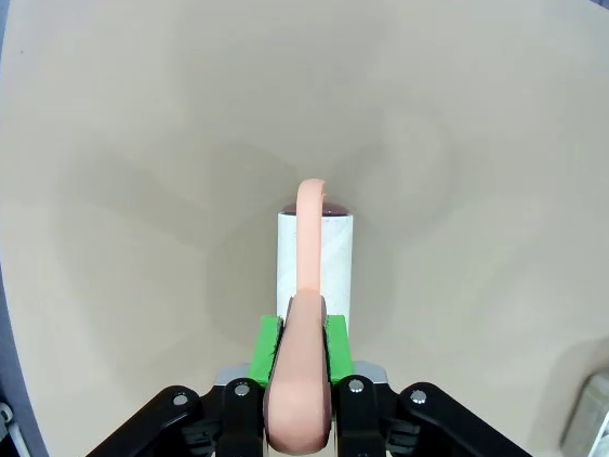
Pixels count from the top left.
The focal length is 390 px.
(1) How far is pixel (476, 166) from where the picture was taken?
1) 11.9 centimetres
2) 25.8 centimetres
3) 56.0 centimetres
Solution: 2)
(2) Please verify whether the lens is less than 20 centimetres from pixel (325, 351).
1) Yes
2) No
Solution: 1)
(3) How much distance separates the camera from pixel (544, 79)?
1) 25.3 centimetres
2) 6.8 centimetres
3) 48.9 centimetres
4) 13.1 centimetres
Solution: 1)
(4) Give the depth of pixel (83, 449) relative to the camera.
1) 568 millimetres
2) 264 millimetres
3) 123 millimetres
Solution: 2)
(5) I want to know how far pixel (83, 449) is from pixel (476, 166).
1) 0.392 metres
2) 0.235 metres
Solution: 1)
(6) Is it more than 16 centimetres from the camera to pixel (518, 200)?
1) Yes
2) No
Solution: 1)
